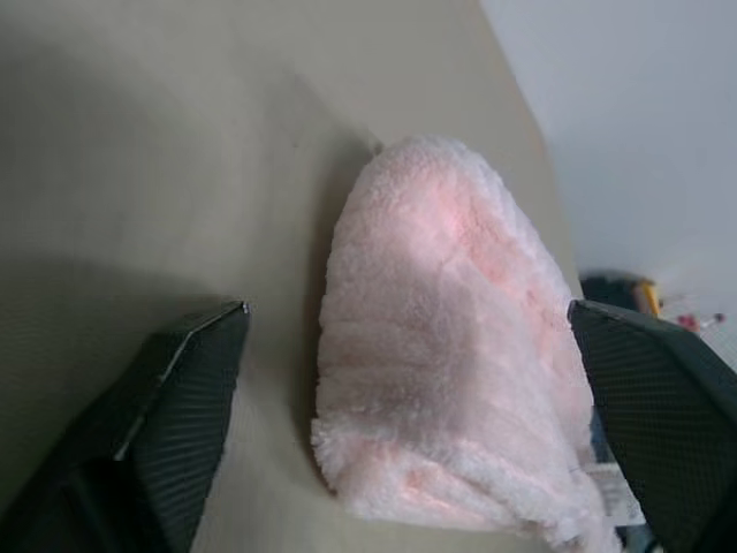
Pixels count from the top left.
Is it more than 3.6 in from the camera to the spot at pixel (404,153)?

Yes

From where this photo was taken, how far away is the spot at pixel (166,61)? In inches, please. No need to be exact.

About 4 in from the camera.

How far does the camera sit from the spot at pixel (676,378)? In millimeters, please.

Looks like 68 mm.

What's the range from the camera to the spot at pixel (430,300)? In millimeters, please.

It's 114 mm away.

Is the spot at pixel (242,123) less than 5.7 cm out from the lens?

No

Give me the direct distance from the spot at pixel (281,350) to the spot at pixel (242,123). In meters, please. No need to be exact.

Close to 0.06 m.

